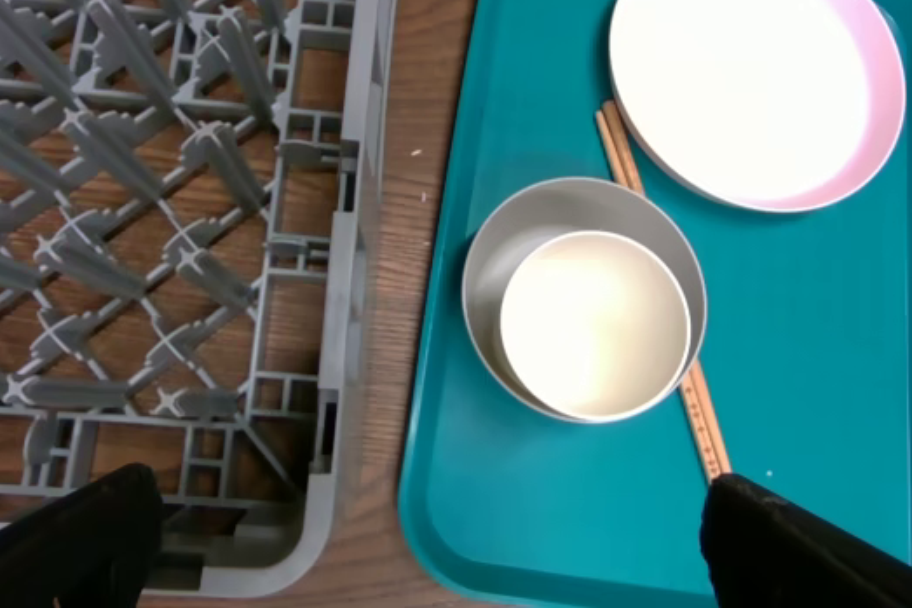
In the wrist camera image, what side-to-side and up-down translation aligns the tool tip with the teal tray at [550, 506]? I need it in cm. Use signs: + is right and up.

6.1, -15.7

Looking at the image, is the dish rack at [54, 258] situated on the gripper's left or right?

left

Along the approach direction, how far must the gripper still advance to reach the dish rack at [54, 258]? I need it in cm.

12.1

